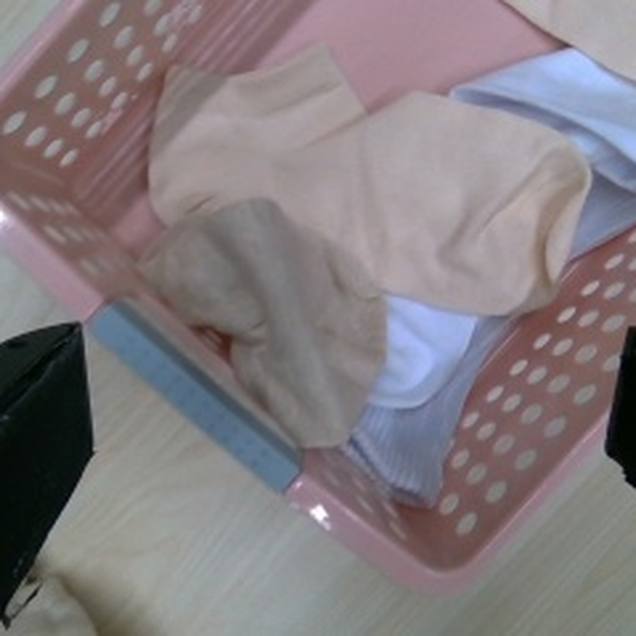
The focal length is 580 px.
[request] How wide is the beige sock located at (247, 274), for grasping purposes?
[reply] 8.8 cm
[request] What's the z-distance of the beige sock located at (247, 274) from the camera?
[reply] 19.4 cm
